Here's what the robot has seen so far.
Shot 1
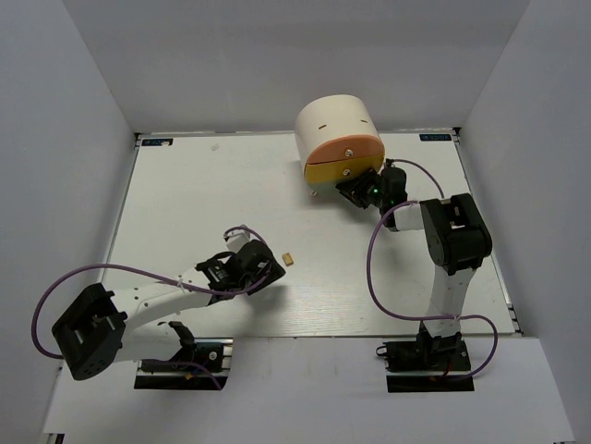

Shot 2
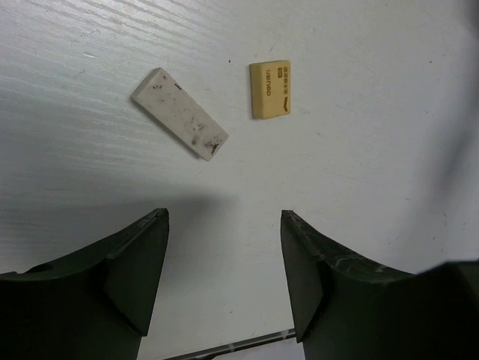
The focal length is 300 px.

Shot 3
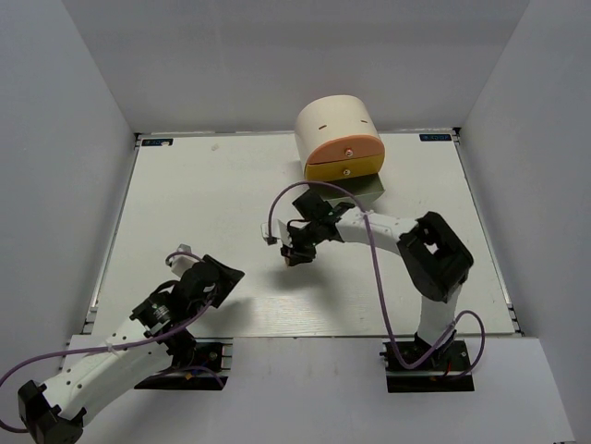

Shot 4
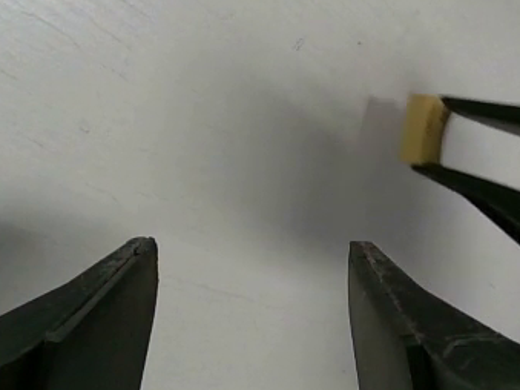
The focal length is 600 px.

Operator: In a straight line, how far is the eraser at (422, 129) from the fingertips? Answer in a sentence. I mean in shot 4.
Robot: The straight-line distance between the gripper tips and the eraser at (422, 129) is 15.3cm.
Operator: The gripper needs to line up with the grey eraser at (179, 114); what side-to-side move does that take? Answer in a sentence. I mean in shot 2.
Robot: The left-right offset of the grey eraser at (179, 114) with respect to the end effector is 2.3cm left.
